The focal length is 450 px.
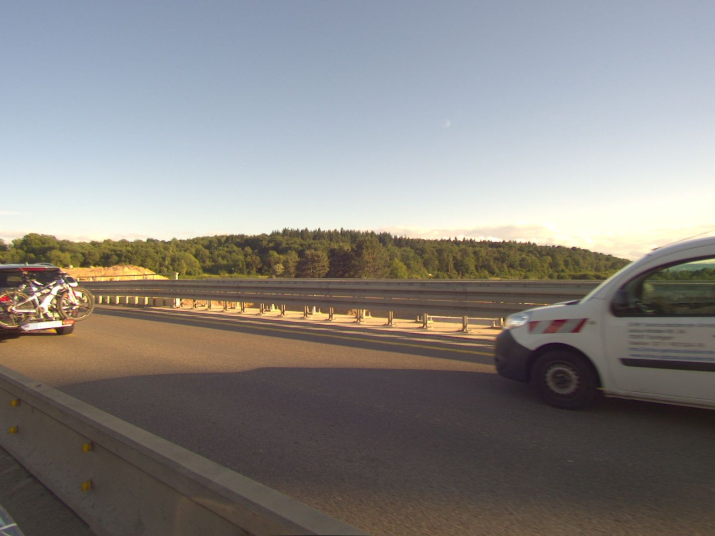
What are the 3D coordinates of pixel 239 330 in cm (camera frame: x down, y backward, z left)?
(157, -1136, 306)

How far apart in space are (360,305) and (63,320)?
671 cm

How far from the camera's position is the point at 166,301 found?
19211mm

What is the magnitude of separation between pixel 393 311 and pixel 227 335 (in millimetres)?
4090

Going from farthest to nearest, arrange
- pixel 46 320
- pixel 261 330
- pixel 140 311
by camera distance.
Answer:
pixel 140 311 > pixel 261 330 > pixel 46 320

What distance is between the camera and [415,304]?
34.8 feet

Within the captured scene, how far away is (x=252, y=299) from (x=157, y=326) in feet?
10.2

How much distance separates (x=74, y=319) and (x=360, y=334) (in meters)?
5.96

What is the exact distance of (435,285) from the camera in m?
10.5

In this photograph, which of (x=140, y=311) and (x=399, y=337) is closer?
(x=399, y=337)

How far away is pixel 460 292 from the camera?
1001 centimetres

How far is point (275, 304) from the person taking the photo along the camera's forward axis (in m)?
13.6

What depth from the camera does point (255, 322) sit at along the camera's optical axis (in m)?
13.1

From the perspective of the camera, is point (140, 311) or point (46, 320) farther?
point (140, 311)

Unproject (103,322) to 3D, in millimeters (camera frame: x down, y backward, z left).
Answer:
(1030, -8333, 4926)

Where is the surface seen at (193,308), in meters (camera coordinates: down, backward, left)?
(1.60, -17.56, 6.62)

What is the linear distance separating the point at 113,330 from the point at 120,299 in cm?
79

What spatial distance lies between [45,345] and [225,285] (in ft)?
21.7

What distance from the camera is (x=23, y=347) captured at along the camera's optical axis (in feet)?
25.3

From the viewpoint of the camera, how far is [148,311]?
17350mm

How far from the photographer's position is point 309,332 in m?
10.9

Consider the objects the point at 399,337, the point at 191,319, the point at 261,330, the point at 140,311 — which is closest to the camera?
the point at 399,337

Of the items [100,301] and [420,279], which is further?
[420,279]
